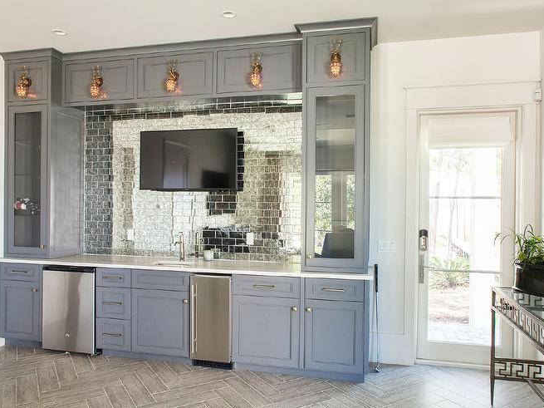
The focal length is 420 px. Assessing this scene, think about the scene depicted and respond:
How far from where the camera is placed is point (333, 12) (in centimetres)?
328

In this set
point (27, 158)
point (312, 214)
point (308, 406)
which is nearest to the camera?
point (308, 406)

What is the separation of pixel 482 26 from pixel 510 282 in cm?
220

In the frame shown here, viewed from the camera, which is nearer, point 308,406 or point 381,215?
point 308,406

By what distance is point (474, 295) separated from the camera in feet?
12.5

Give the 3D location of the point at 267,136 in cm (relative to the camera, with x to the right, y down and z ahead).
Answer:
(-5, -66, 414)

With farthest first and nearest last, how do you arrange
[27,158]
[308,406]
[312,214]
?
[27,158] → [312,214] → [308,406]

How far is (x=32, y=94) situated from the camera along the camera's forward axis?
164 inches

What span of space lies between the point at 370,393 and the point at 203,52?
10.6 ft

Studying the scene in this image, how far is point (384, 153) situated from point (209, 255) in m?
1.91

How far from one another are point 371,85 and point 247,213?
1.70 m

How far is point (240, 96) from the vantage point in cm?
384

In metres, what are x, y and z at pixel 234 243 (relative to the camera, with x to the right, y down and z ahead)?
(-0.38, 0.40, 4.21)

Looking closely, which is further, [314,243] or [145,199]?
[145,199]

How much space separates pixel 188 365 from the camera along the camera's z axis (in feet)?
12.3

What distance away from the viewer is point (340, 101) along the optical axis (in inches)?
139

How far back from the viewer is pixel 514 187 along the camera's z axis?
3.73 metres

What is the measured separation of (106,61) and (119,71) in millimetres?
172

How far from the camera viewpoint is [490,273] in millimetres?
3798

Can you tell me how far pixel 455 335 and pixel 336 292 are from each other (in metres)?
1.30

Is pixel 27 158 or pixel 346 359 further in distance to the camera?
pixel 27 158

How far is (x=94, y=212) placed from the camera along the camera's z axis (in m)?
4.57

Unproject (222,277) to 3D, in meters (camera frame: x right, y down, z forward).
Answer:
(-0.43, 0.64, 3.63)
